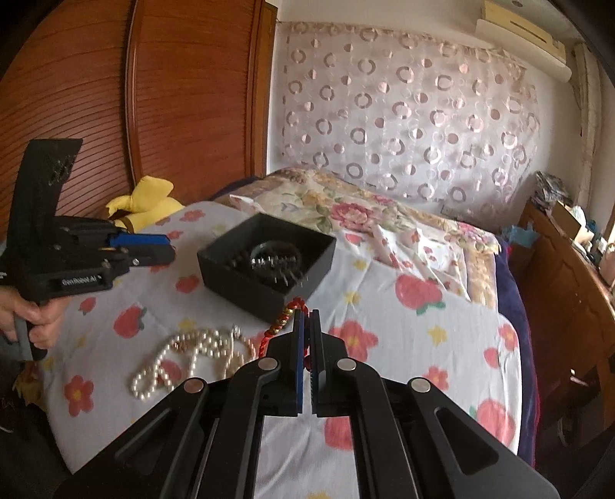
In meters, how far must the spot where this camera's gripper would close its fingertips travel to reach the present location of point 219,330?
0.156

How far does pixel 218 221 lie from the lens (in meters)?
0.428

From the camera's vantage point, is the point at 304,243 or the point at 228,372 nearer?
the point at 228,372

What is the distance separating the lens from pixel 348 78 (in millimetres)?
1509

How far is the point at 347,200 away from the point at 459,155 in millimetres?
1145

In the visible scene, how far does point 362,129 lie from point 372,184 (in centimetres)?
49.1

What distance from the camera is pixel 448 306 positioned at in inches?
11.62

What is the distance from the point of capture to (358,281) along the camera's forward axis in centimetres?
32.6

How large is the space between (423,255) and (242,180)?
102.1 centimetres

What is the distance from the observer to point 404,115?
1.506 meters

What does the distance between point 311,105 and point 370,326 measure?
2087mm

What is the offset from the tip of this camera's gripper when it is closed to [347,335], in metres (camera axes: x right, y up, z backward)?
(0.045, -0.050, -0.125)

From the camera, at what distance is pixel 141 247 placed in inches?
6.25

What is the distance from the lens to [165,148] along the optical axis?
2.507 ft

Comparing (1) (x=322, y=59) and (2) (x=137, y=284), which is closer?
(2) (x=137, y=284)

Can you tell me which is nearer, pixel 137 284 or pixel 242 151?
pixel 137 284

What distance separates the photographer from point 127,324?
0.224 metres

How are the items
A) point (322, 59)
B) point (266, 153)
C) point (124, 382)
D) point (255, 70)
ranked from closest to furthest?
point (124, 382), point (255, 70), point (322, 59), point (266, 153)

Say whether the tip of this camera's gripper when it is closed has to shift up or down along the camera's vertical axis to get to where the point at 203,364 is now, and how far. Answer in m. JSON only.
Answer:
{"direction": "down", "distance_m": 0.071}

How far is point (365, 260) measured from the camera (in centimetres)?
36.6

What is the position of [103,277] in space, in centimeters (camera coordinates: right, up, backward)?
(-13.3, -1.2, -11.3)

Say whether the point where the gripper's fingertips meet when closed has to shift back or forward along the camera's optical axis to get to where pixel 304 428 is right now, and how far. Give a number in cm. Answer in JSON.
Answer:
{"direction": "forward", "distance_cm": 3.9}

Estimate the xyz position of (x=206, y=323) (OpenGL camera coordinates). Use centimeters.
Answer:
(-11.4, -7.4, -25.0)

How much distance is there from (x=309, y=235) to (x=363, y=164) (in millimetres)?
1824

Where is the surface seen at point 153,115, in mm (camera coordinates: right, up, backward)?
(-580, 544, -637)

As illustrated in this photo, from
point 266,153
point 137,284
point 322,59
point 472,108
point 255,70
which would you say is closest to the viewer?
point 137,284
